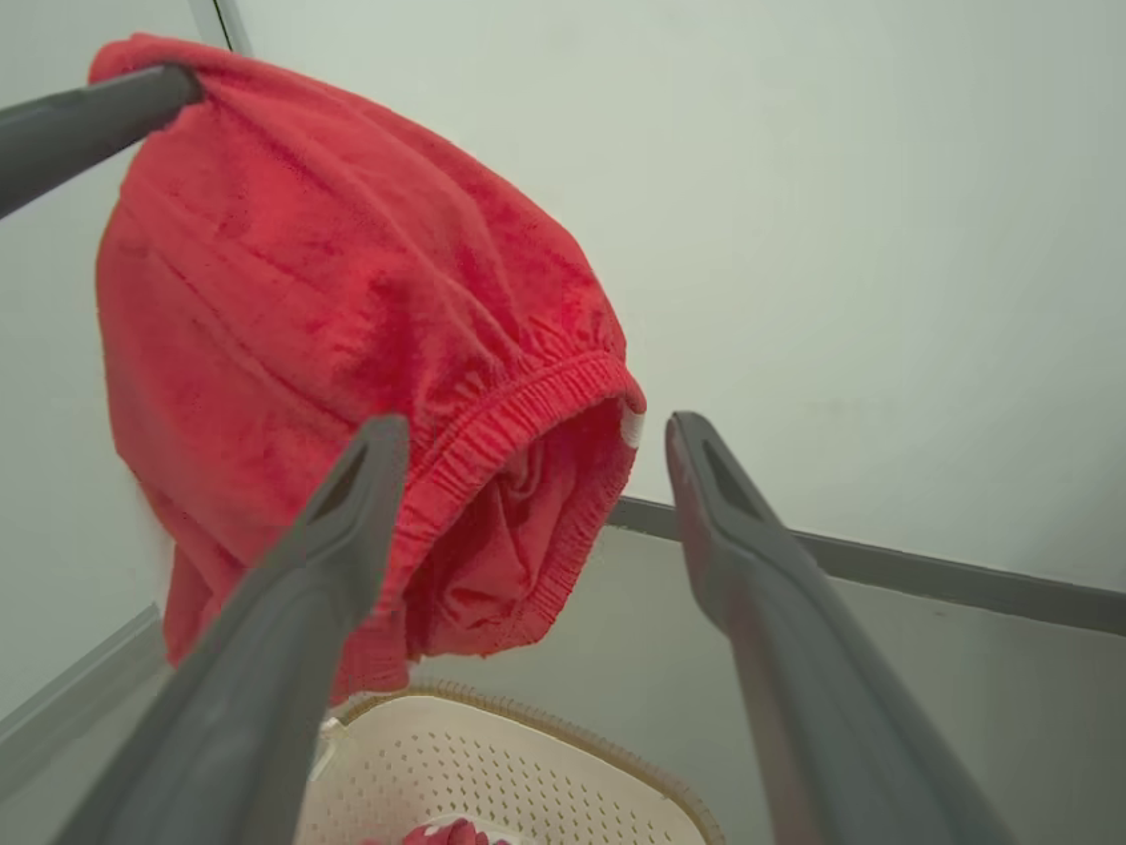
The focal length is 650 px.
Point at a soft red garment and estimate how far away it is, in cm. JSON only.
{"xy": [340, 284], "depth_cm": 15.6}
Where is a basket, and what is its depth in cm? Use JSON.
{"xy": [439, 753], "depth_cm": 51.2}
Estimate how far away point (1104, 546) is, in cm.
55.6
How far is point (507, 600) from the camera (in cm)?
21.3
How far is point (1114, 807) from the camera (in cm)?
46.6
